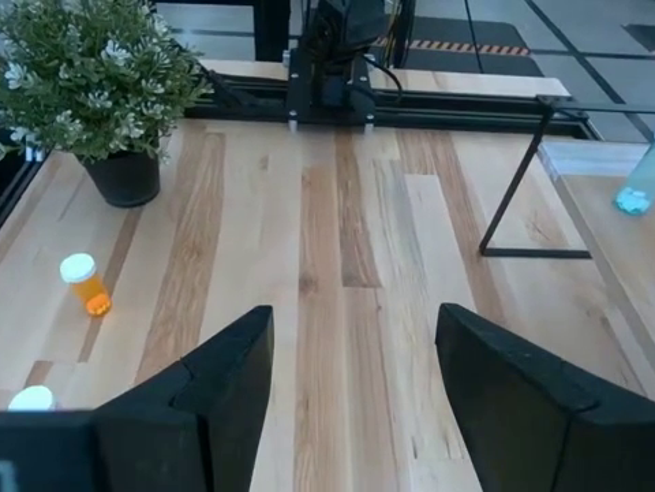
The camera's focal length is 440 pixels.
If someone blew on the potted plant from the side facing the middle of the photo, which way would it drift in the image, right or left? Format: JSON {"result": "left"}
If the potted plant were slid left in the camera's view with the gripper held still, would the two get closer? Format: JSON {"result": "no"}
